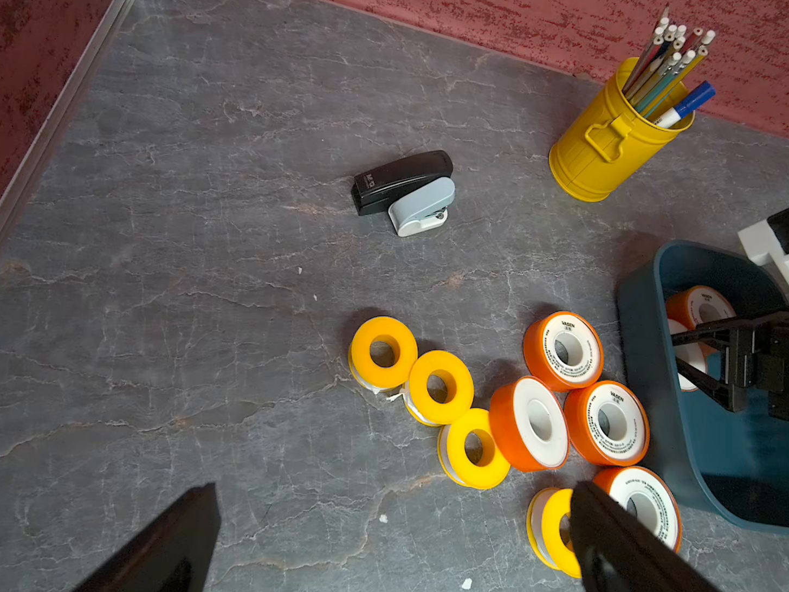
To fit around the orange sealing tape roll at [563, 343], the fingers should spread 7.9 cm.
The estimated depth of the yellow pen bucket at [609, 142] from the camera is 38.5 cm.
